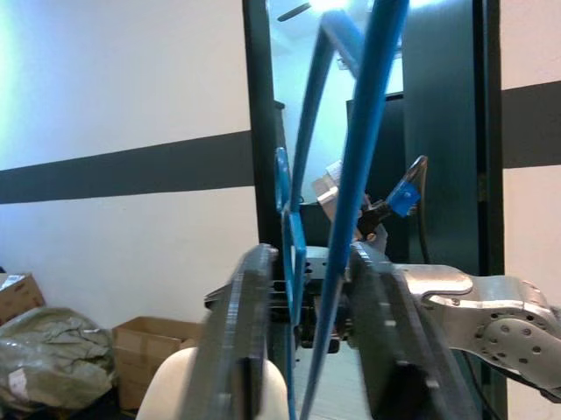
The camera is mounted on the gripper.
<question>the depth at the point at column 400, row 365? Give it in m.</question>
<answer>0.065</answer>
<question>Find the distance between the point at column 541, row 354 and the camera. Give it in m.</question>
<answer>0.254</answer>
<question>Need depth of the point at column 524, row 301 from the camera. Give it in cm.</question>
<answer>25.8</answer>
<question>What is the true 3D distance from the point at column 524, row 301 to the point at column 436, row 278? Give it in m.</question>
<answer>0.061</answer>
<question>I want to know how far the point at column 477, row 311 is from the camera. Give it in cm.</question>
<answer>26.3</answer>
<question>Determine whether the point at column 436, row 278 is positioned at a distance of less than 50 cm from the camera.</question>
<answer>yes</answer>
